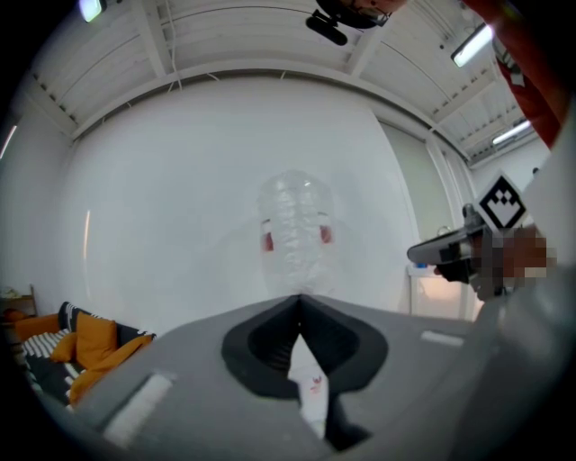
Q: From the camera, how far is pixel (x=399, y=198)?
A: I'd estimate 1021 mm.
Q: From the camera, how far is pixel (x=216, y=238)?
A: I'd estimate 685 mm.
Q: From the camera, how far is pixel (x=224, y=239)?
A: I'd estimate 691 mm.
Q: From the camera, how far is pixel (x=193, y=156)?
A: I'd estimate 757 mm.
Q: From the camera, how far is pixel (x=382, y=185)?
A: I'd estimate 997 mm.
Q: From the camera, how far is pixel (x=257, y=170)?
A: I'd estimate 814 mm.
